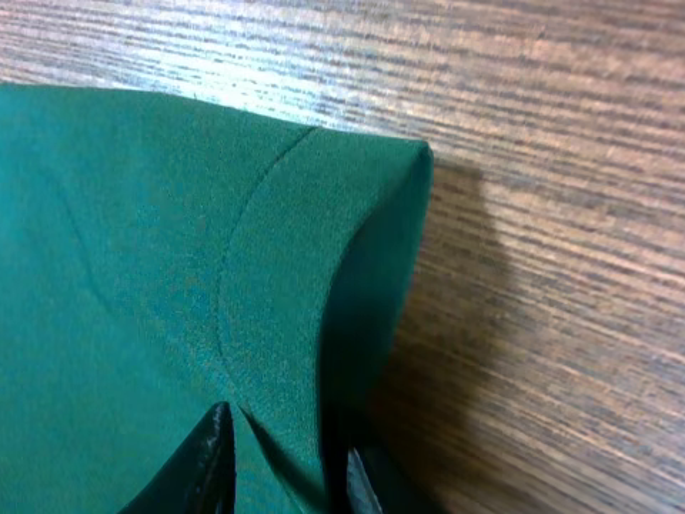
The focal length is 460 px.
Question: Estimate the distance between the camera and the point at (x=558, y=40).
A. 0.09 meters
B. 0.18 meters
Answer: A

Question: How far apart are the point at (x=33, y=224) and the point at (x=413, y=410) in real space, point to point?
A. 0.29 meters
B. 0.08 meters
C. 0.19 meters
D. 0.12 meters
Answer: D

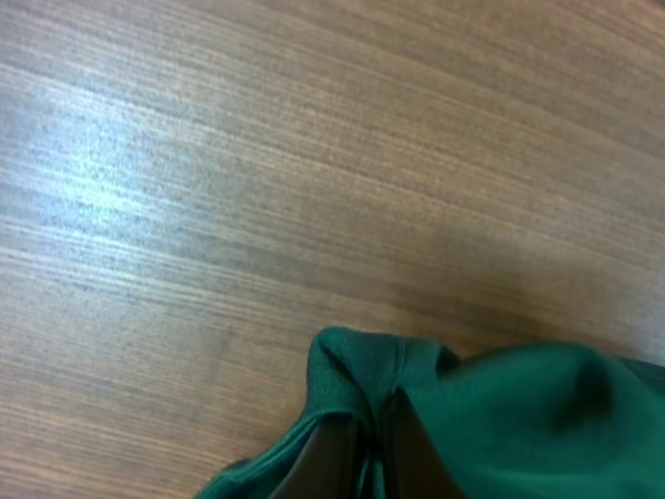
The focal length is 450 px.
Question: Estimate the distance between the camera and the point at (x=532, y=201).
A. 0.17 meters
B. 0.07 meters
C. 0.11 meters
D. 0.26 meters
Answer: D

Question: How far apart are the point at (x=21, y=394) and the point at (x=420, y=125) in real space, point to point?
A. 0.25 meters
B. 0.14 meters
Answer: A

